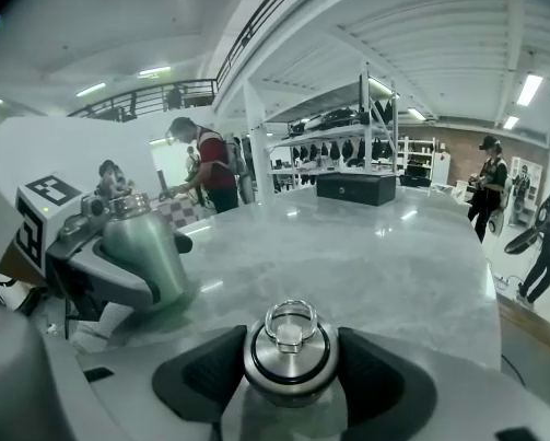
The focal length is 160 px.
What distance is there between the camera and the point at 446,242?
7.89 inches

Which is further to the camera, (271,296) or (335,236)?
(335,236)

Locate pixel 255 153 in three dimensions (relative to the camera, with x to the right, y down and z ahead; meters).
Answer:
(-0.352, -1.168, 2.865)

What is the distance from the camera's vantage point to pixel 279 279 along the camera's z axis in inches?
7.43

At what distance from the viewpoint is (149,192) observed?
9.495 ft

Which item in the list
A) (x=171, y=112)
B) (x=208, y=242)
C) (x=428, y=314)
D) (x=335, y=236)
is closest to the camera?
(x=428, y=314)

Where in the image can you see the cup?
(144,256)

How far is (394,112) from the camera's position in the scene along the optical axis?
1346 mm

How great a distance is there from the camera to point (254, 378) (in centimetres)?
6.2

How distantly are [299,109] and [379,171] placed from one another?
1.330 m

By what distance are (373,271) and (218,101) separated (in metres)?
5.059

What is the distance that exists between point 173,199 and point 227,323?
1.392m

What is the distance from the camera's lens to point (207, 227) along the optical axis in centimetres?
45.9

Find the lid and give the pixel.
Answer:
(289,355)

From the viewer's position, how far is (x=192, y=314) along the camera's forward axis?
0.152 meters

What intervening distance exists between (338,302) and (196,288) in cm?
17.6

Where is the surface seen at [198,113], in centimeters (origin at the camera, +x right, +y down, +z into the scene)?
(-217.2, -304.9, 422.1)

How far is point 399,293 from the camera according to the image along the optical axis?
0.427ft

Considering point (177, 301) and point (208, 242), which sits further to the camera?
point (208, 242)
